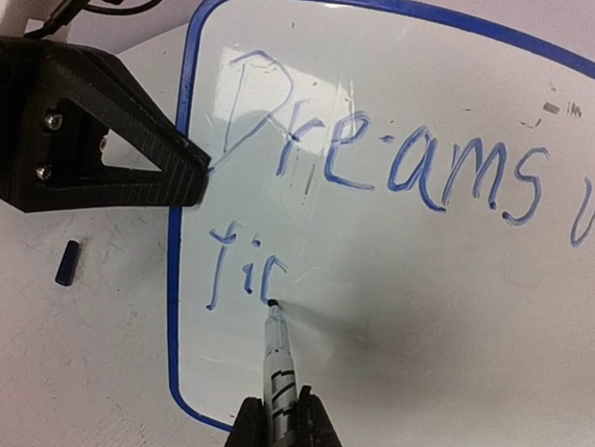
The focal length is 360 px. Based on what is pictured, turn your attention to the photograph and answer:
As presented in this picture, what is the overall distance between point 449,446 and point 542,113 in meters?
0.15

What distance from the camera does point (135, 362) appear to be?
0.22m

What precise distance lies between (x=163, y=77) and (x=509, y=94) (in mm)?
491

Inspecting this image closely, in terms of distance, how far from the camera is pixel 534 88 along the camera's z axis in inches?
3.85

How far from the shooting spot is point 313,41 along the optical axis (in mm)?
109

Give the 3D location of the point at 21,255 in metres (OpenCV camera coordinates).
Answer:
(-0.259, 0.029, 0.268)

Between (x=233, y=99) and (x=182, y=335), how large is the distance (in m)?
0.11

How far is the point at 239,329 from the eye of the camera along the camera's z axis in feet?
0.49

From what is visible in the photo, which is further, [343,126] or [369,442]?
[369,442]

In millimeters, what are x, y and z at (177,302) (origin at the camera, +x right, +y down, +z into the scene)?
(-53, 35, 152)

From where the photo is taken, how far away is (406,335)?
132 mm

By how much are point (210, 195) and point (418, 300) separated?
88 mm

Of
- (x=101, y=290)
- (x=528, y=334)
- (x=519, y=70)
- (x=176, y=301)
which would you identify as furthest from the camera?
(x=101, y=290)

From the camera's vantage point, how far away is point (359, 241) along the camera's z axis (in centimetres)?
12.6

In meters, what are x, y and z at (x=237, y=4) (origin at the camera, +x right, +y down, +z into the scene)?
(-0.020, -0.077, 0.109)

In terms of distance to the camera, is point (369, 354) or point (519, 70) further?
point (369, 354)

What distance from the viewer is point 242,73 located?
0.12 metres

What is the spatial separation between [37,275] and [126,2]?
528 mm

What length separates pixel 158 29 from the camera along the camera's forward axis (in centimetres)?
61.2

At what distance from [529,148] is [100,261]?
301 mm

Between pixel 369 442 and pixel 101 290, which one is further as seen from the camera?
pixel 101 290

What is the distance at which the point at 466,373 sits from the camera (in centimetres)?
13.1

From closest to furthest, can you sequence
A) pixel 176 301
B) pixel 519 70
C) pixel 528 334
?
pixel 519 70 < pixel 528 334 < pixel 176 301
